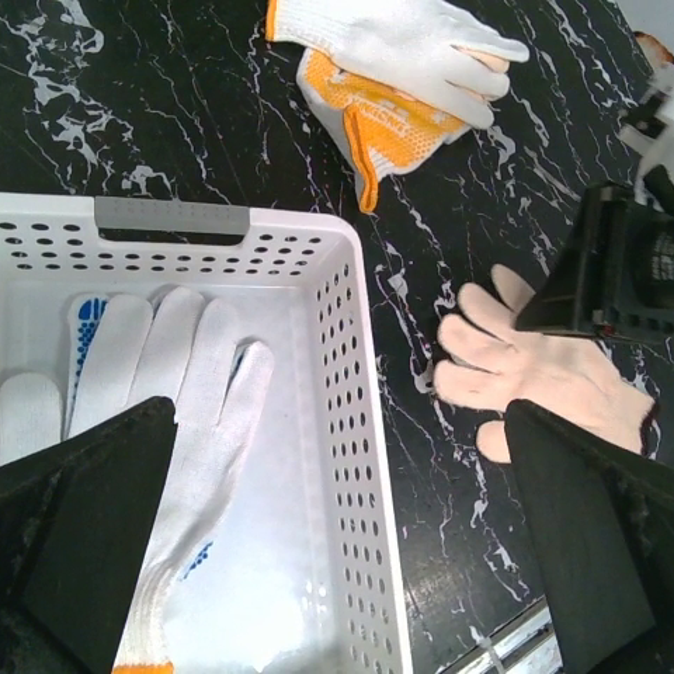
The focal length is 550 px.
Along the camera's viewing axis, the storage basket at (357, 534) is 31.9cm out.
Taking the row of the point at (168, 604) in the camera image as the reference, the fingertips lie above it.
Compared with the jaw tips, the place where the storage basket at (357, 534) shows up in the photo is lower.
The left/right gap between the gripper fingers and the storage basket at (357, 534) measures 0.9cm to the right.
